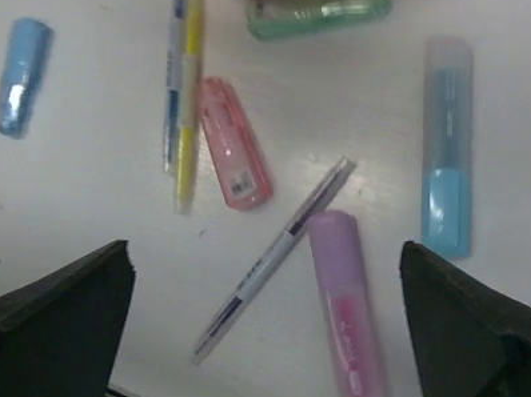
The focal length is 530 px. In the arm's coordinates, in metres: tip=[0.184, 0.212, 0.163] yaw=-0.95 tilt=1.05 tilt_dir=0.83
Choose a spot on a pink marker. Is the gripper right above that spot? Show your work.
Pink marker: at (334, 236)
Spot straight below the gripper: (367, 259)
Offset right in the image ≈ -0.016 m
Offset up in the image ≈ 0.012 m
Image right, in the arm's axes = (cos(yaw), sin(yaw)) = (cos(-0.95), sin(-0.95)) = (0.582, -0.813)
Image up, in the arm's axes = (-sin(yaw), cos(yaw)) = (0.813, 0.582)
Move = offset right × image right + offset up × image up = -0.016 × (0.582, -0.813) + 0.012 × (0.813, 0.582) = (0.000, 0.020) m
Target = tip + move = (0.184, 0.212) + (0.000, 0.020) = (0.184, 0.232) m
Distance to move = √(0.000² + 0.020²) = 0.02000 m
Lined up (within 0.02 m)? 0.02000 ≥ 0.02, so no
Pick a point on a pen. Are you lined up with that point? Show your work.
Pen: at (336, 176)
Spot straight below the gripper: (367, 259)
Offset right in the image ≈ -0.017 m
Offset up in the image ≈ 0.047 m
Image right, in the arm's axes = (cos(yaw), sin(yaw)) = (cos(-0.95), sin(-0.95)) = (0.582, -0.813)
Image up, in the arm's axes = (-sin(yaw), cos(yaw)) = (0.813, 0.582)
Move = offset right × image right + offset up × image up = -0.017 × (0.582, -0.813) + 0.047 × (0.813, 0.582) = (0.028, 0.041) m
Target = tip + move = (0.184, 0.212) + (0.028, 0.041) = (0.212, 0.253) m
Distance to move = √(0.028² + 0.041²) = 0.050 m
Lined up (within 0.02 m)? 0.050 ≥ 0.02, so no
